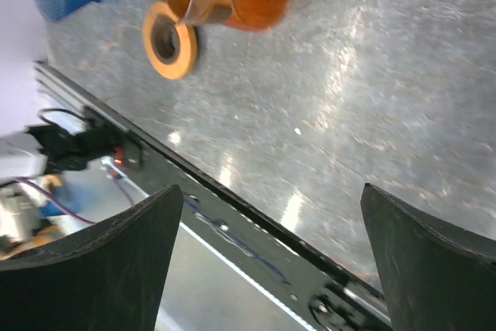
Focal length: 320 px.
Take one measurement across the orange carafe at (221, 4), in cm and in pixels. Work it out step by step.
Physical size ≈ 12.5 cm
Opposite edges: (168, 4), (286, 4)
Size in the image = 286 − 168 = 118 px
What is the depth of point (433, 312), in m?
0.084
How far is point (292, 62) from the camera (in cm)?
36.6
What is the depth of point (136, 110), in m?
0.582
